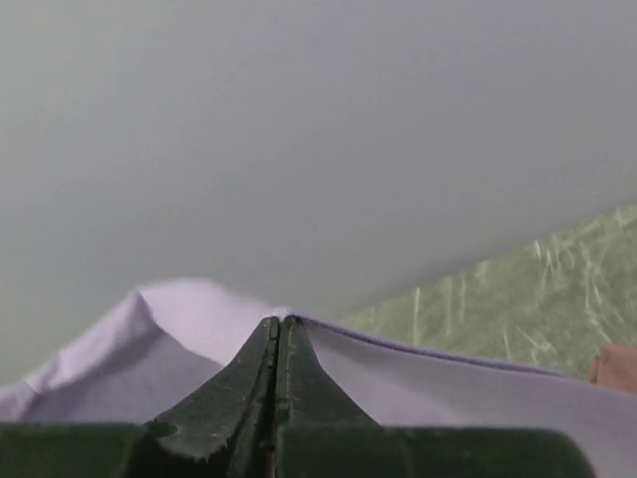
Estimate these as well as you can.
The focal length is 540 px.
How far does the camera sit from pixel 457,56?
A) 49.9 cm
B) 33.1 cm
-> A
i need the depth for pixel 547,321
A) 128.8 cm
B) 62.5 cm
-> B
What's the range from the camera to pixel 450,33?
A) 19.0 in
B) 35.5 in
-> A
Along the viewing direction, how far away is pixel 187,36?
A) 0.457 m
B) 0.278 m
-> A
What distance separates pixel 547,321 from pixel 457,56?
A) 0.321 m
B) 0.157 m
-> A
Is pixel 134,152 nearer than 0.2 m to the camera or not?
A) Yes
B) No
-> B
